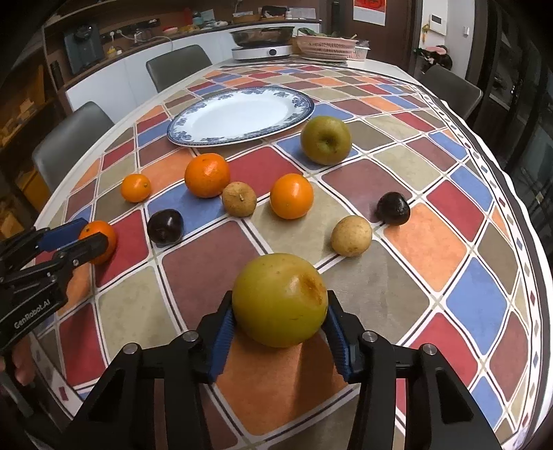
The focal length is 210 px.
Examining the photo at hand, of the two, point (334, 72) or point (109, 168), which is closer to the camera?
point (109, 168)

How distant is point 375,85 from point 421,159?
0.340m

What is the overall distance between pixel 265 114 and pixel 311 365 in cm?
29.9

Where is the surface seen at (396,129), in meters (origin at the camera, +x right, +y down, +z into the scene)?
(0.171, -0.160, 0.249)

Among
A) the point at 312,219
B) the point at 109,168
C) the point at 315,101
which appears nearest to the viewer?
the point at 312,219

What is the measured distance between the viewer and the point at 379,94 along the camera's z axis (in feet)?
1.133

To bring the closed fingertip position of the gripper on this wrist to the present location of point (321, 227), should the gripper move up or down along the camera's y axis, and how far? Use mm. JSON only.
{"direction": "up", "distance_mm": 45}

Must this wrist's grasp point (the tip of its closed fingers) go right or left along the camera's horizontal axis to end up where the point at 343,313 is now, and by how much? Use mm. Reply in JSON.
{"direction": "right", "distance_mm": 29}

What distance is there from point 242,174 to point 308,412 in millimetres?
196

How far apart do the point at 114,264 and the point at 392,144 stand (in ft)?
1.094

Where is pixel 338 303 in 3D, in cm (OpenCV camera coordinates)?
(3.0, 3.3, 10.3)

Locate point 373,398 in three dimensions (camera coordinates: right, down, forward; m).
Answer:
(0.028, 0.047, 0.046)

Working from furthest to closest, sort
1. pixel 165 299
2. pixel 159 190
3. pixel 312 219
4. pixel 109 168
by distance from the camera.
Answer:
pixel 109 168
pixel 159 190
pixel 312 219
pixel 165 299

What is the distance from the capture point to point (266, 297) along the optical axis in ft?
0.287

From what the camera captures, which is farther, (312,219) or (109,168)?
(109,168)

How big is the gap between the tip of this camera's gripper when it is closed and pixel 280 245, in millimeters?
38

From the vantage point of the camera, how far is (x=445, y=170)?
200 millimetres

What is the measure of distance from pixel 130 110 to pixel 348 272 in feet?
4.219

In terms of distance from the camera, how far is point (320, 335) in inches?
4.48

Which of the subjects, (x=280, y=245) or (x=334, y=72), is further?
(x=334, y=72)

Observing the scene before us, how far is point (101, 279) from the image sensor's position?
139mm

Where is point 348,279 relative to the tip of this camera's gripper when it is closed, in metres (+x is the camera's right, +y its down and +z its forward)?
(0.044, -0.010, 0.004)

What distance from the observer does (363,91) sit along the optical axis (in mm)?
352

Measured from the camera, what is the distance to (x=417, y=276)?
0.428ft

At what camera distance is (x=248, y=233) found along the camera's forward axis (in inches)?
6.20

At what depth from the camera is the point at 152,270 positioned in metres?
0.143

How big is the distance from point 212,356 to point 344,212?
0.138 m
